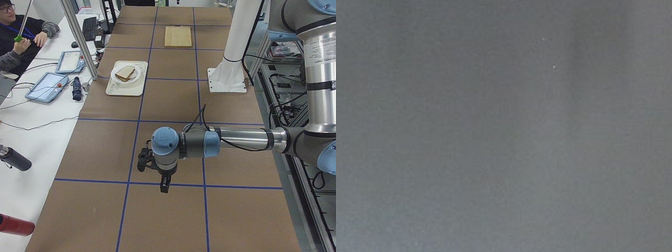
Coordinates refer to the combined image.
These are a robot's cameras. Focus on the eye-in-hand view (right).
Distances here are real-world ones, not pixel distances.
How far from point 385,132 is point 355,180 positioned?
33mm

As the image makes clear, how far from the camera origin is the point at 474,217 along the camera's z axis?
31.7cm

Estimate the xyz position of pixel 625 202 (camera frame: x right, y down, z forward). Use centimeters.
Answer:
(7.3, 4.6, 33.2)

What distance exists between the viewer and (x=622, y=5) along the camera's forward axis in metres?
0.322

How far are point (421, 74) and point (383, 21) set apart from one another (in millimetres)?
37

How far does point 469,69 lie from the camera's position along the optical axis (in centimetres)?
30.9

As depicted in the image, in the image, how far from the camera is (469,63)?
0.309m

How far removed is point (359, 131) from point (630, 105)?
16.1cm

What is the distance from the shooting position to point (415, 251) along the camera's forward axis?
31.2cm

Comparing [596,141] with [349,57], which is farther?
[596,141]

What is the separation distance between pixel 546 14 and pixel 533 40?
0.056 feet

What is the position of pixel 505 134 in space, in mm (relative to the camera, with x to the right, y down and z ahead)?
(1, 5, 316)

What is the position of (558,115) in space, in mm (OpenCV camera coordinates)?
(32, -7, 321)

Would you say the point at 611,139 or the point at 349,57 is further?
the point at 611,139

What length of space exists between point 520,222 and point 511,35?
4.36 inches

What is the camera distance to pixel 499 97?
31.4cm

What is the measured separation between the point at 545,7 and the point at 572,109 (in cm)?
6.2

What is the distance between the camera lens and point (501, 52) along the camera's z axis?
31.2 cm

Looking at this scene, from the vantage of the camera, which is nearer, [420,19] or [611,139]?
[420,19]

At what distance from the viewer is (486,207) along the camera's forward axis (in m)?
0.318

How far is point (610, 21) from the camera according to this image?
1.055 ft
